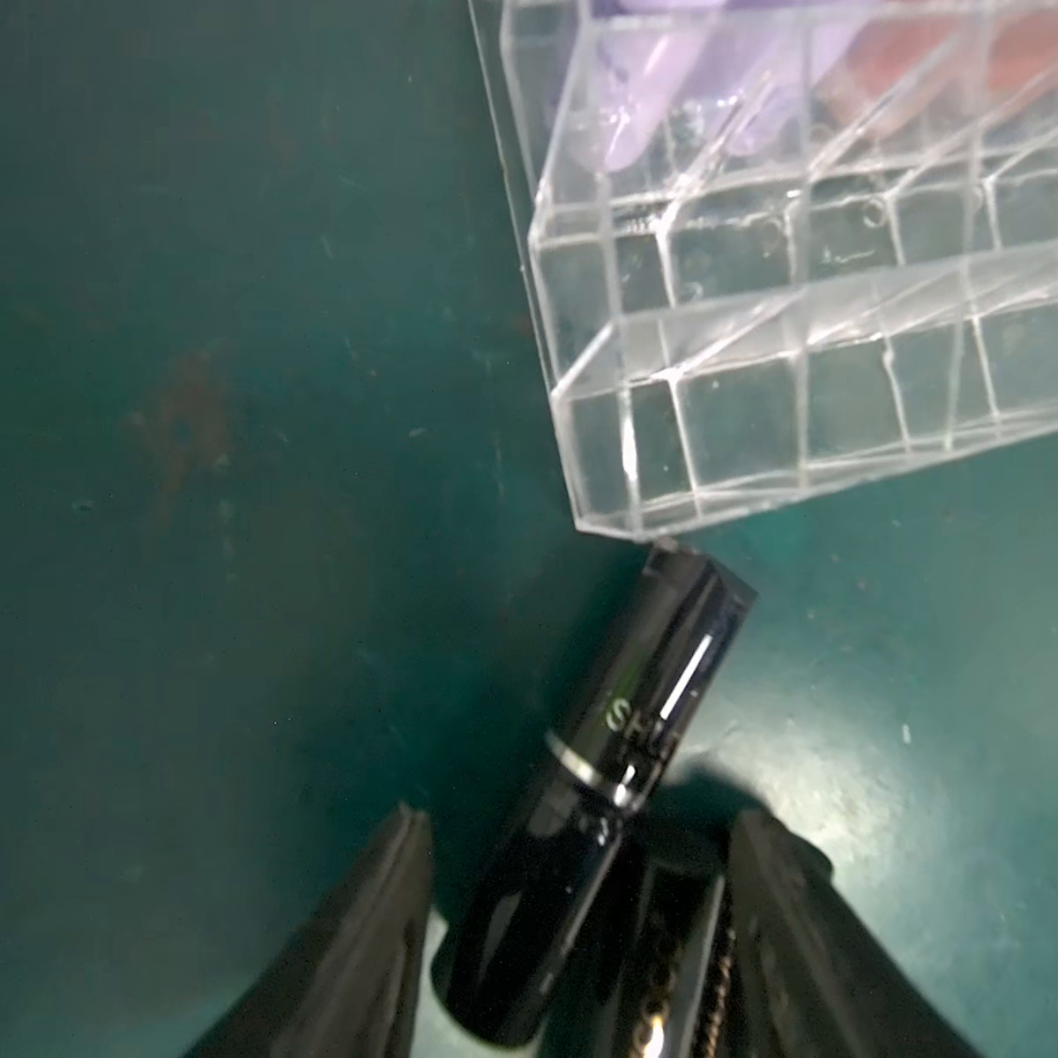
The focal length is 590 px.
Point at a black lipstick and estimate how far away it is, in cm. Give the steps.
Position in the image: (613, 743)
Edge pixels: (538, 769), (633, 817)
Apparent size = √((633 − 538)² + (817 − 769)²) = 106 px
True size ≈ 1.6 cm
Depth = focal length × true size / apparent size = 590 × 1.6 / 106 = 8.9 cm
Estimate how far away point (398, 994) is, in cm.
8.2
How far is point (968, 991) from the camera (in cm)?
12.9
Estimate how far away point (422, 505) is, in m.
0.100
